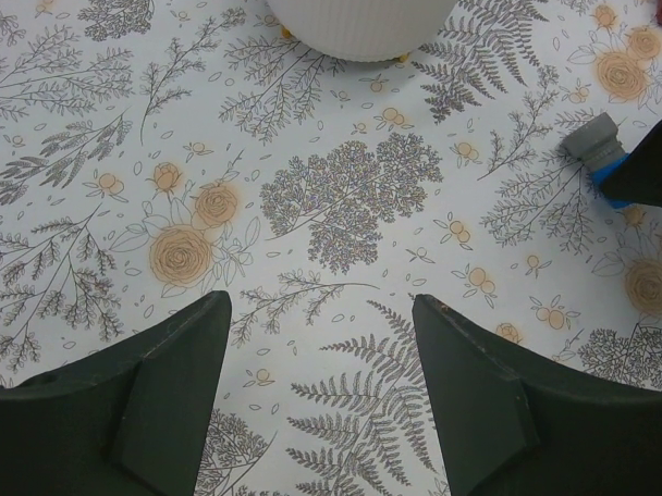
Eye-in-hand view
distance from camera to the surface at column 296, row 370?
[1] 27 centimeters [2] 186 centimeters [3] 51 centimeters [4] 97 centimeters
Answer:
[1] 27 centimeters
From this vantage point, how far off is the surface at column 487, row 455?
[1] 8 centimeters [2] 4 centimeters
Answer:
[1] 8 centimeters
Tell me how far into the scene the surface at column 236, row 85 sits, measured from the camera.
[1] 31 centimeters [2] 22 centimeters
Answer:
[1] 31 centimeters
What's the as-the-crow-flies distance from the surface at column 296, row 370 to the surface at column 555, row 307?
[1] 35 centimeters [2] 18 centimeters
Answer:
[2] 18 centimeters
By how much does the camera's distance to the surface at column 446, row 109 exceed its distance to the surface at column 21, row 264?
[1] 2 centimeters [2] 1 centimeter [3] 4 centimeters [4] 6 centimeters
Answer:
[4] 6 centimeters
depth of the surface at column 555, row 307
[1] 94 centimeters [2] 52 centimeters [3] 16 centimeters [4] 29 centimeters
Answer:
[4] 29 centimeters
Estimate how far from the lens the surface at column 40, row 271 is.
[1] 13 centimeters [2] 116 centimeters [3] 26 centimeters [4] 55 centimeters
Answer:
[3] 26 centimeters
